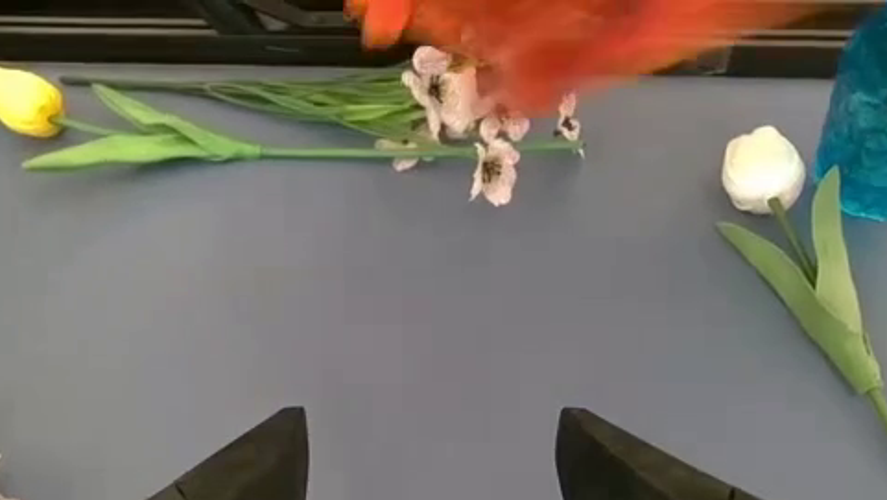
Q: Annotating this image, I draw a line starting at the gripper and ending at the leaf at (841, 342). Does it head right or left?
A: right
Q: After flipping this image so top swaps with bottom, is the leaf on the right or left?
A: right
